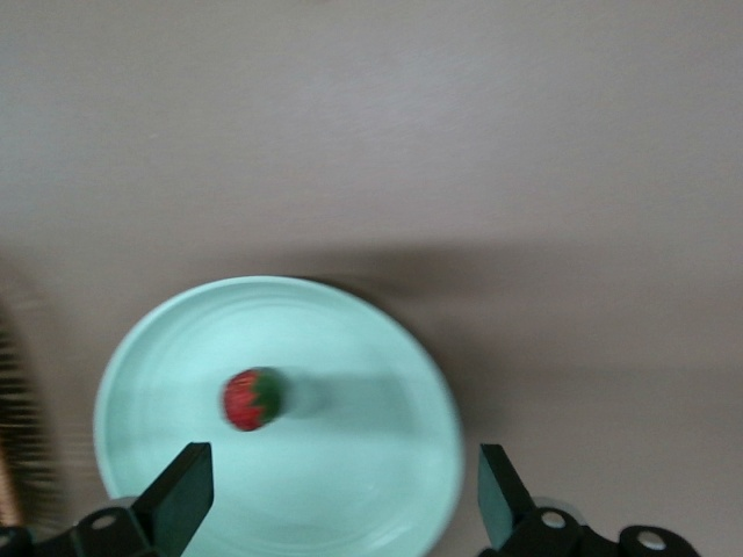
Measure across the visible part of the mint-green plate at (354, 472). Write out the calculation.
True span ~ 19.3 cm
Edge pixels: (95, 416), (456, 416)
Apparent span = 456 - 95 = 361 px
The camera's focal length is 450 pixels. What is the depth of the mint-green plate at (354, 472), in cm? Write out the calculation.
Distance = focal length * true span / apparent span = 450 * 19.3 / 361 = 24.1 cm
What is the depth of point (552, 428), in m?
0.26
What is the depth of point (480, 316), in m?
0.24
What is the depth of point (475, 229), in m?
0.23
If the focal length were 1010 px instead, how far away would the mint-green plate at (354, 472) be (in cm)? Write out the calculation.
Distance = focal length * true span / apparent span = 1010 * 19.3 / 361 = 54.0 cm
